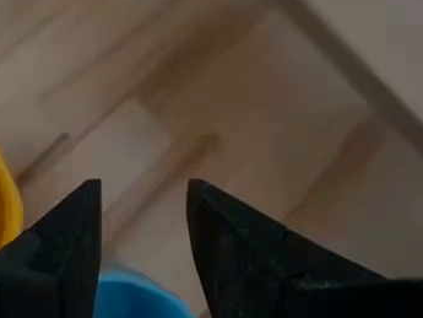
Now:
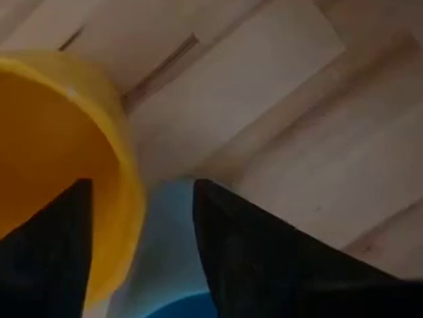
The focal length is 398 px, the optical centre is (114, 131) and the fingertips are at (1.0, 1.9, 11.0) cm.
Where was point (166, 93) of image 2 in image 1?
[45, 179]
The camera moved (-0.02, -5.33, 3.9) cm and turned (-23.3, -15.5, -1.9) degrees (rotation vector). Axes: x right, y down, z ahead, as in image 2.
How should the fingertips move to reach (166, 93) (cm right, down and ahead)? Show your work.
Same point in image 1: (45, 179)
Lens distortion: small
With the camera's turn undone = (45, 179) rotated by (23.3, 15.5, 1.9) degrees = (156, 12)
Disparity in y = 12 − 93 = -81 px
Pixels from centre = 12 − 131 = -119 px
Depth = (focal length × move down − pixels from centre × move ahead) / disparity = (398 × (-5.33) − (-119) × 3.9) / (-81) = (-2121.34 − (-464.1)) / (-81) = -1657.24 / (-81) = 20.5 cm
Right of the camera = (x − centre x) × depth / focal length = (166 − 114) × 20.5 / 398 = 2.7 cm
Down from the camera = (y − centre y) × depth / focal length = (93 − 131) × 20.5 / 398 = -2.0 cm
From the fingertips = (right, down, depth) − fingertips = (2.7, -2.0, 20.5) − (1.0, 1.9, 11.0) = (1.7, -3.9, 9.5) cm
Between the fingers? no
